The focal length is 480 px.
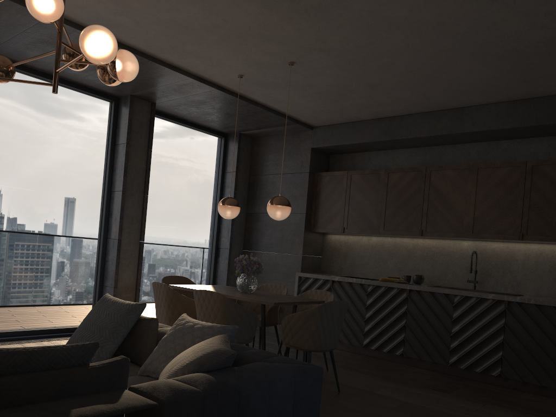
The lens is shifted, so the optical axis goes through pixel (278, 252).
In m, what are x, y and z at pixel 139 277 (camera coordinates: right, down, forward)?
(-1.79, 0.32, 6.20)

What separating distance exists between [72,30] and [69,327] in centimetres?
334

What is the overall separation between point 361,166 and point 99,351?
4.86 metres

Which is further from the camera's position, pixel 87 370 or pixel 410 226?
pixel 410 226

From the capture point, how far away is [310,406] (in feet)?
8.41

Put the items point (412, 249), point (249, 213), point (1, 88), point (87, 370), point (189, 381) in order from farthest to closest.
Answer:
1. point (249, 213)
2. point (412, 249)
3. point (1, 88)
4. point (189, 381)
5. point (87, 370)

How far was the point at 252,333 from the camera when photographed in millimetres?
4197

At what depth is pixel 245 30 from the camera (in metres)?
4.08

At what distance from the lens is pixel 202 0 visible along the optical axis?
12.0ft

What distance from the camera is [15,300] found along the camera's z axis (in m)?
5.34

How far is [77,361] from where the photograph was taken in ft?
6.19

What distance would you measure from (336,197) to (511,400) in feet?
11.2

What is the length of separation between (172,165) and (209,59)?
2350 mm

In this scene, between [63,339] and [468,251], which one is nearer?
[63,339]

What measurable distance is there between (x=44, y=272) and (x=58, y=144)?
4.94 feet

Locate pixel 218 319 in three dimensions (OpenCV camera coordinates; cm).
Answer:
(-49, 56, 399)

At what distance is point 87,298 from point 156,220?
1420mm

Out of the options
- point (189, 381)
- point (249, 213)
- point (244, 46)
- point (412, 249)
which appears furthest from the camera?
point (249, 213)

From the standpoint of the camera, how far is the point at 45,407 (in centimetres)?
167

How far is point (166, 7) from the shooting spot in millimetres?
3799

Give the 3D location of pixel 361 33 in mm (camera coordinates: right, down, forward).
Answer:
(687, -1805, 3951)

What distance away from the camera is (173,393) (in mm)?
1947

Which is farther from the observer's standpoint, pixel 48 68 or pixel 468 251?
pixel 468 251
